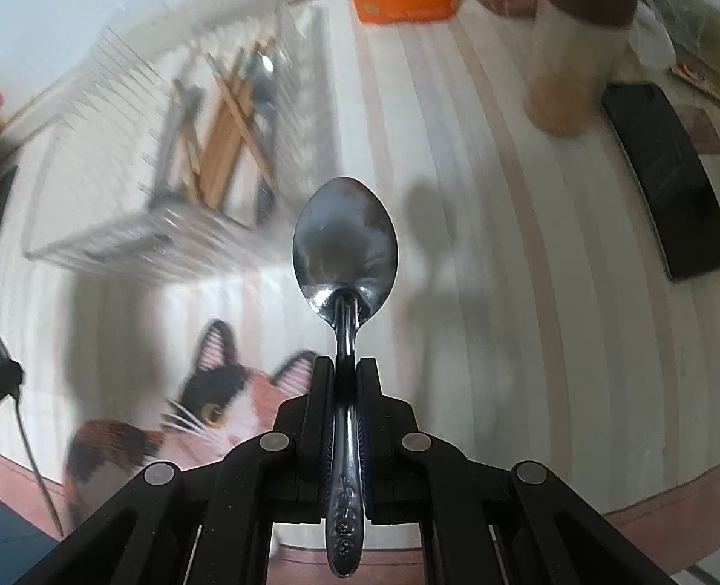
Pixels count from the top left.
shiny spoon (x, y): [343, 238]
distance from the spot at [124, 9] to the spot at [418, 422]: 49.6 centimetres
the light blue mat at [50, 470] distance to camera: No light blue mat in this image
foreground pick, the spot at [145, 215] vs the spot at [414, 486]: The spot at [414, 486]
